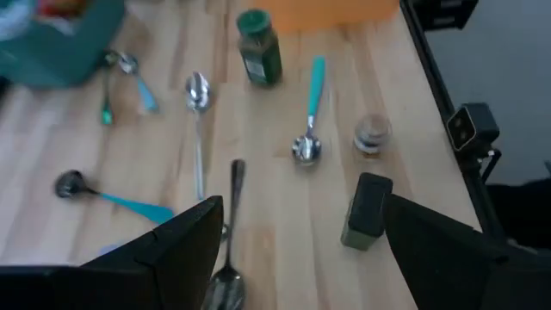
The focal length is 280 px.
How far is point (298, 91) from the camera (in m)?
0.421
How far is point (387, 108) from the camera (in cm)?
38.8
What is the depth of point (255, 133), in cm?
39.6
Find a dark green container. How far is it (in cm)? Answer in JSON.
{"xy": [259, 42], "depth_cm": 35.4}
